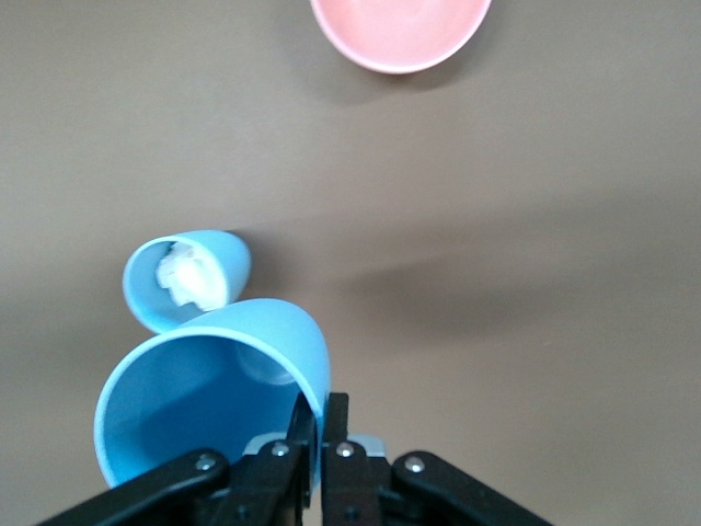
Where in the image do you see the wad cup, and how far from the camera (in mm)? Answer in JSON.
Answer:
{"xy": [187, 279], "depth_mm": 362}

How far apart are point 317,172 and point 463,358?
234mm

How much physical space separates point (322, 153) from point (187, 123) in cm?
12.8

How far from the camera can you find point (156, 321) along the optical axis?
0.339m

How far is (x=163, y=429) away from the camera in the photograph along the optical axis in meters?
0.179

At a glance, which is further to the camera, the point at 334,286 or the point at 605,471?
the point at 605,471

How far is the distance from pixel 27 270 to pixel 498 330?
18.91 inches

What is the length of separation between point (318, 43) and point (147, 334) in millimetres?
332

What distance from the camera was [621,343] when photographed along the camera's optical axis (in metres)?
0.417

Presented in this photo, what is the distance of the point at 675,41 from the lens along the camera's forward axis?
1.161ft

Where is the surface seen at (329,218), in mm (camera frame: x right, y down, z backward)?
(-23, -44, -402)

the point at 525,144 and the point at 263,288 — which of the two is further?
the point at 263,288

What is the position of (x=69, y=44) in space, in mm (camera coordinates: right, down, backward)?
(-255, -198, -378)

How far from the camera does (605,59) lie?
1.180 feet

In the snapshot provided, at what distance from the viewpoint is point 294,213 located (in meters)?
0.403

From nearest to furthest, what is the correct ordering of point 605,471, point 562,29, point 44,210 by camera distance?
point 562,29 < point 44,210 < point 605,471

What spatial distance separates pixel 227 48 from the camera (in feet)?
1.221

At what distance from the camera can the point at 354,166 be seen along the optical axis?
0.390 metres
